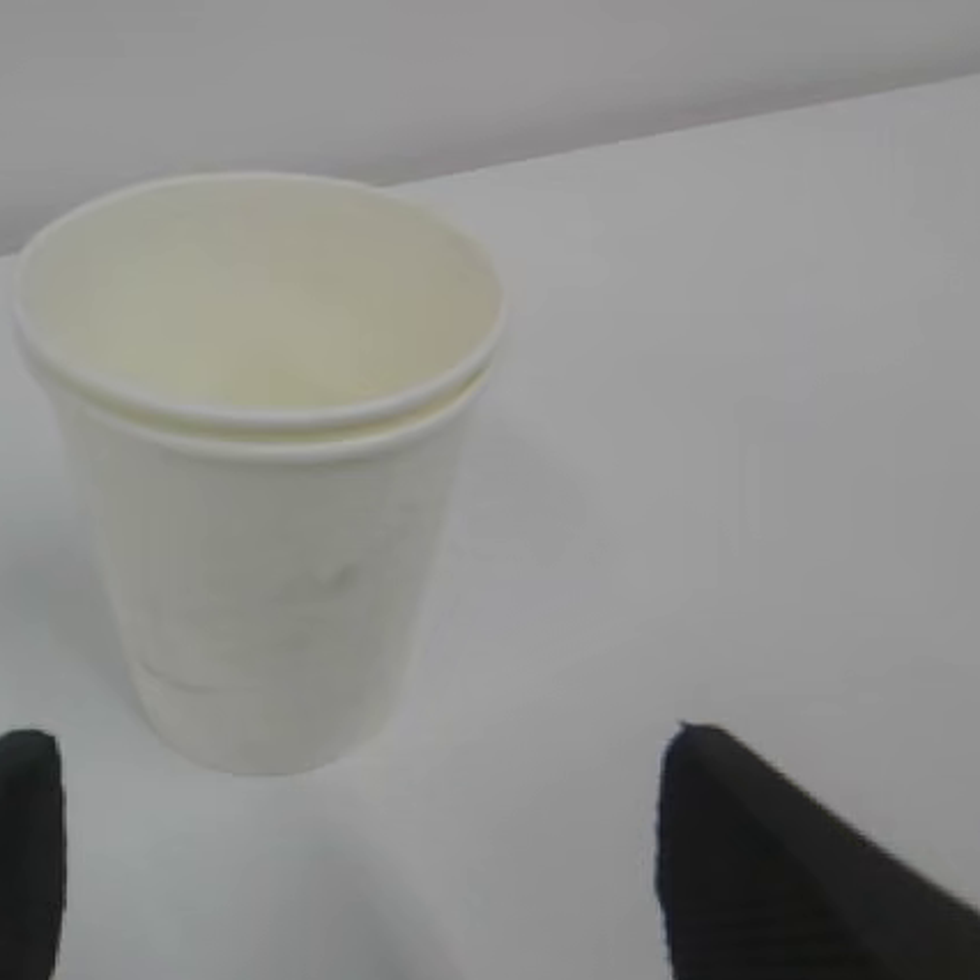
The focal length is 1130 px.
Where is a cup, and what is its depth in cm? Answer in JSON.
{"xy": [258, 350], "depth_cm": 20.4}
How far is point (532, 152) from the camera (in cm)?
44.9
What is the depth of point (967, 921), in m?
0.081
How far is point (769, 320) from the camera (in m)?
0.340
